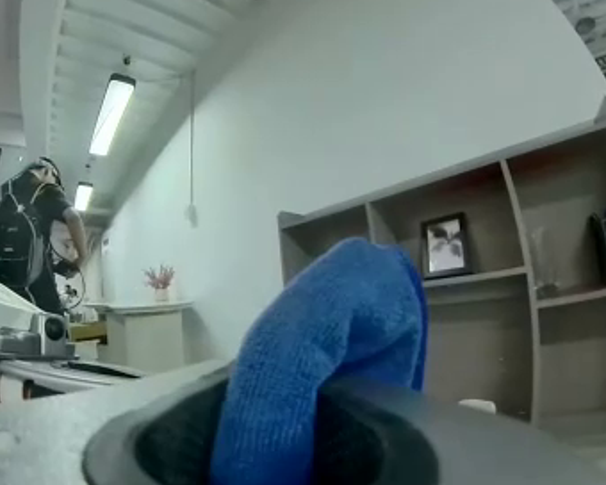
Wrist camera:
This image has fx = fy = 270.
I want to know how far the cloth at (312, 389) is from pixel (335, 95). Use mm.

1074 mm.

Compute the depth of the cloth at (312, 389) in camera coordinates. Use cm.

7.9 cm.

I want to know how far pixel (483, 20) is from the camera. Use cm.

58.4 cm.

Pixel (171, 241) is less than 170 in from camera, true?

Yes.

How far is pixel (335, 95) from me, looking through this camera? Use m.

0.954 m.

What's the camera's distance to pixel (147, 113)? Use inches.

90.1 in.

